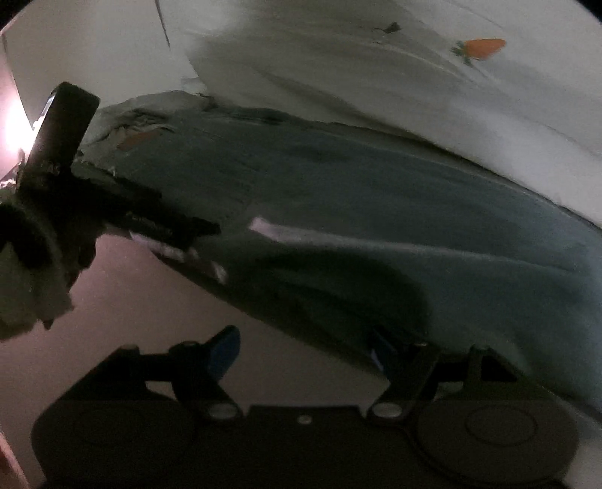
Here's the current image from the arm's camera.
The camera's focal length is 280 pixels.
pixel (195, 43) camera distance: 384 millimetres
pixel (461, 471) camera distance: 32 millimetres
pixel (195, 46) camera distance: 386 millimetres
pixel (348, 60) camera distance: 292 millimetres
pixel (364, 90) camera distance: 306 millimetres
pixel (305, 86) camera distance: 344 millimetres
